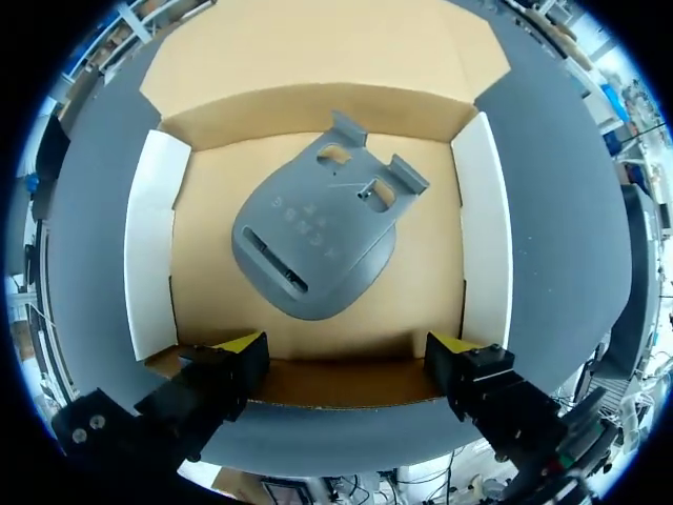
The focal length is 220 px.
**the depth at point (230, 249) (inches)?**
Somewhere near 4.8 in.

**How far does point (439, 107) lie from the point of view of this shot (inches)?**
It's about 4.1 in away.

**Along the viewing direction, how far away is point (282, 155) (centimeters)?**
Depth: 12.3 cm.

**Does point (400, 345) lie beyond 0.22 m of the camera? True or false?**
False

